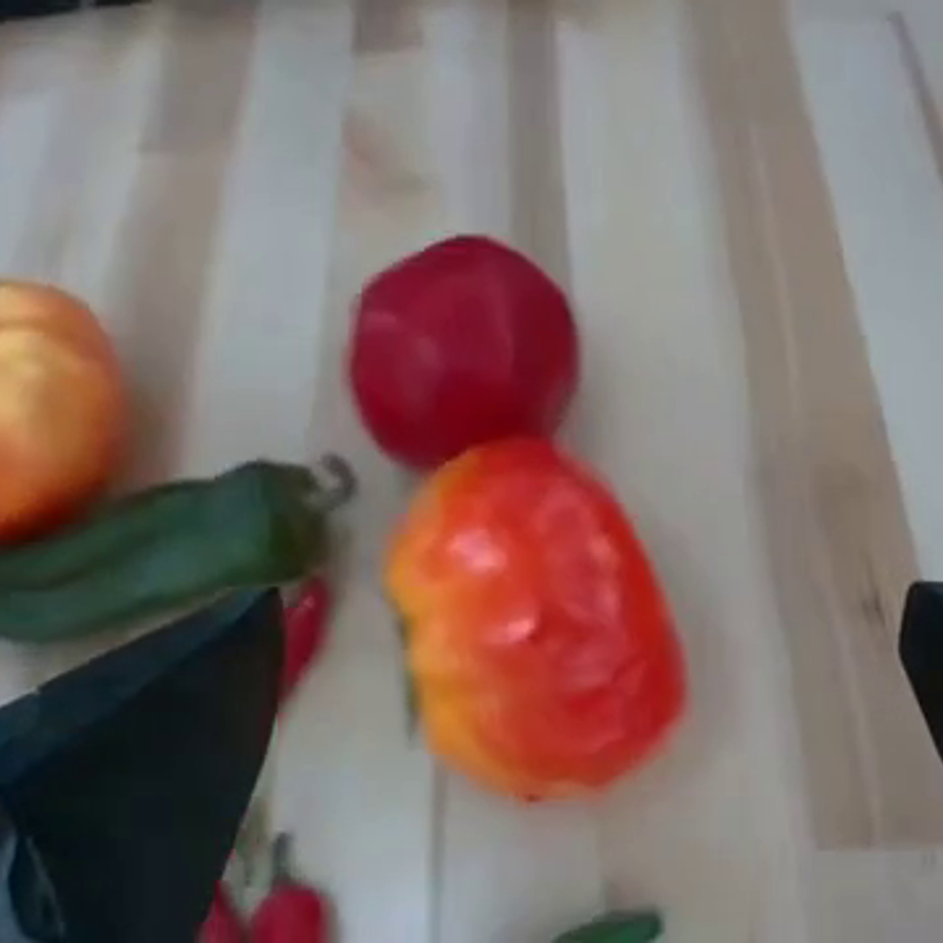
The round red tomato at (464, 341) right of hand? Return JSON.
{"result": false}

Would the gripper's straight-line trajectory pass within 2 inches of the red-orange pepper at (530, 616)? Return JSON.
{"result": true}

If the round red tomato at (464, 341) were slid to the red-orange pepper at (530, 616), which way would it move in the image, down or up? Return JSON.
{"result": "down"}

